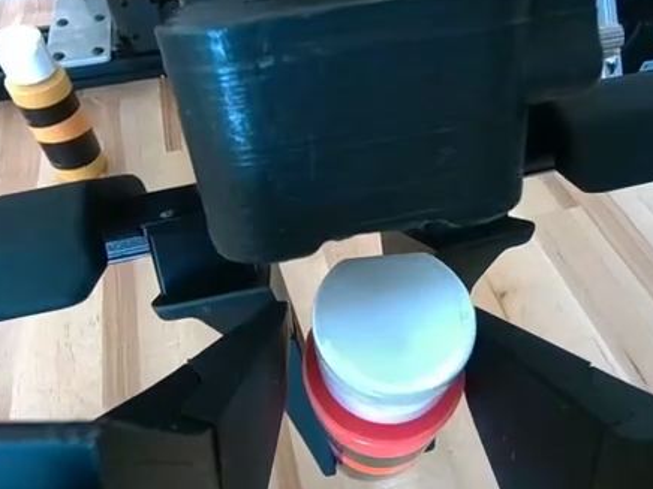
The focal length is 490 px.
how much to move the arm left or right and up or down so it lines up with the orange-banded bottle at pixel 41,90

left 17.7 centimeters, up 4.1 centimeters

Depth of the orange-banded bottle at pixel 41,90 from the viewer?

approx. 27.8 centimeters

Where do I need to move, side to side and up and down, to be pointing at the white cap at pixel 17,45?

left 18.1 centimeters, up 6.5 centimeters

